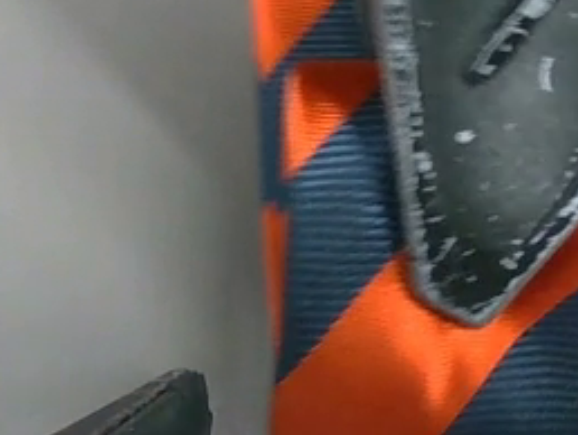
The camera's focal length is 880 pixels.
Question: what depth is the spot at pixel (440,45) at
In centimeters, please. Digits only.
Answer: 10.1

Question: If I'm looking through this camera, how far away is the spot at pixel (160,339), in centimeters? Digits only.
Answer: 17.0

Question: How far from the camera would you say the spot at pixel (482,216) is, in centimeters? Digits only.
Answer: 10.9

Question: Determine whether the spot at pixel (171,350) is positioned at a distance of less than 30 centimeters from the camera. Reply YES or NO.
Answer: YES

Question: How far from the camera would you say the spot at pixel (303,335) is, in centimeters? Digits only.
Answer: 12.1

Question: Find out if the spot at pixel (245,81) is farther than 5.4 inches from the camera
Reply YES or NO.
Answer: YES

